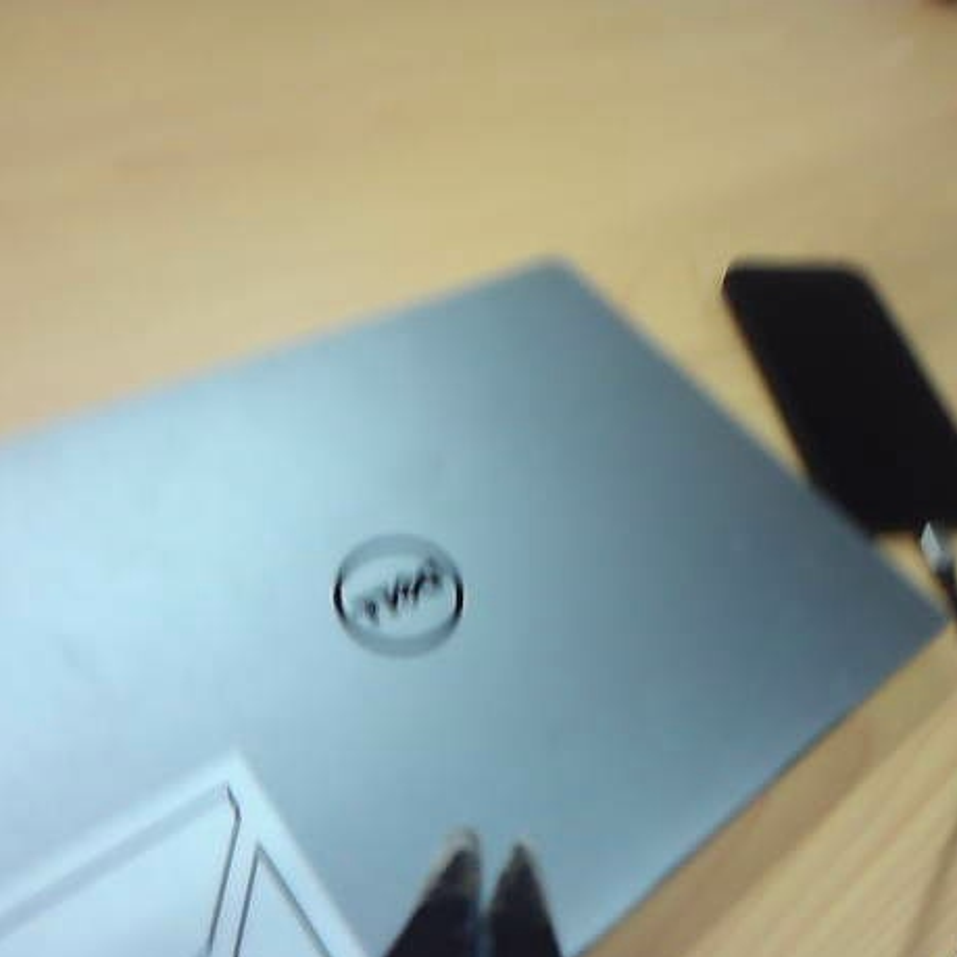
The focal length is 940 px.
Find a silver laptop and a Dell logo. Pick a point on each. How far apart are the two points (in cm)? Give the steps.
Silver laptop: pixel (434, 568), depth ≈ 30.6 cm
Dell logo: pixel (399, 595), depth ≈ 29.7 cm
Offset across the image ≈ 1.2 cm
Depth offset = 30.6 - 29.7 = 0.9 cm
Total distance = √(offset across the image² + depth offset²) = √(1.2² + 0.9²) = 1.5 cm
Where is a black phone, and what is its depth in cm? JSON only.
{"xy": [880, 443], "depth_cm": 40.8}
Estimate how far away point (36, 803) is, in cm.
23.6
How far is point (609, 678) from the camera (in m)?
0.294
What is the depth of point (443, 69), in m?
0.557
